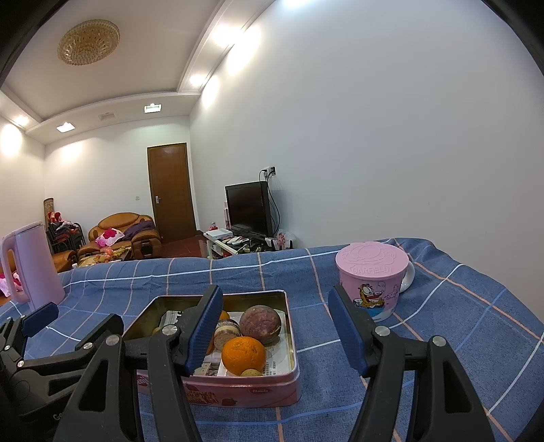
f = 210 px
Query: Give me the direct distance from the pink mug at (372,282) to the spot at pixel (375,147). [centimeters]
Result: 91.5 centimeters
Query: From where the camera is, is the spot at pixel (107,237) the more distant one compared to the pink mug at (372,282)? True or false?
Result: True
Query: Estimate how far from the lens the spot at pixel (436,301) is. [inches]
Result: 8.1 inches
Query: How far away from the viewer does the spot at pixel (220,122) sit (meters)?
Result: 2.458 meters
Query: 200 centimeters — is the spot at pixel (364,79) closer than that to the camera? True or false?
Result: True
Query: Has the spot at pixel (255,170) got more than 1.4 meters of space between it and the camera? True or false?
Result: True
